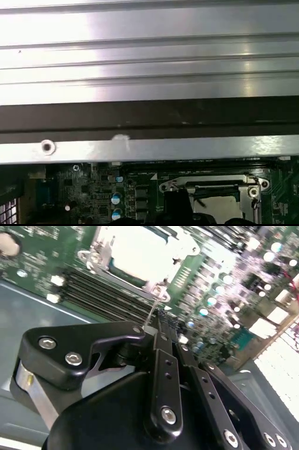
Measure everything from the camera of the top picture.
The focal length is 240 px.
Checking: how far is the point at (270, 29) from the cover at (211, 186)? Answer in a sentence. In the real scene, the point at (270, 29) and the cover at (211, 186) are separated by 17.6 cm, point to point.
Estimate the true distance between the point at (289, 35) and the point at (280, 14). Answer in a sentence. The segment joining the point at (289, 35) and the point at (280, 14) has a length of 2.4 cm.
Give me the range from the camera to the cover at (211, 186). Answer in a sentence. The camera's distance to the cover at (211, 186) comes out to 21.3 cm.
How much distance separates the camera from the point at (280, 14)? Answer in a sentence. In this image, the depth of the point at (280, 14) is roughly 24.1 cm.
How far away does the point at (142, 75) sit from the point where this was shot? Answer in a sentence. In this image, the depth of the point at (142, 75) is roughly 25.2 cm.
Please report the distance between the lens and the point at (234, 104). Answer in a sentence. The photo places the point at (234, 104) at a depth of 6.9 cm.
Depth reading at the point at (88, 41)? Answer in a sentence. The estimated depth of the point at (88, 41) from the camera is 25.2 cm.
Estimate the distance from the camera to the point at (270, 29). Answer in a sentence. The distance from the camera to the point at (270, 29) is 24.2 cm.
